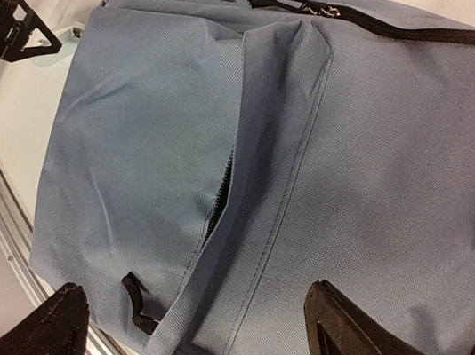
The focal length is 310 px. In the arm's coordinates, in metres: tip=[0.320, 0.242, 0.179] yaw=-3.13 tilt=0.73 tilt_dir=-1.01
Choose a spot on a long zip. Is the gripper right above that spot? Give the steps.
Long zip: at (383, 26)
Spot straight below the gripper: (258, 257)
Error right in the image ≈ 0.086 m
Error up in the image ≈ 0.137 m
Image right, in the arm's axes = (cos(yaw), sin(yaw)) = (cos(-3.13), sin(-3.13)) = (-1.000, -0.012)
Image up, in the arm's axes = (-sin(yaw), cos(yaw)) = (0.012, -1.000)
Move = error right × image right + error up × image up = 0.086 × (-1.000, -0.012) + 0.137 × (0.012, -1.000) = (-0.084, -0.138) m
Goal = tip + move = (0.320, 0.242) + (-0.084, -0.138) = (0.236, 0.104) m
Distance to move = √((-0.084)² + (-0.138)²) = 0.162 m
Lined up (within 0.02 m)? 0.162 ≥ 0.02, so no
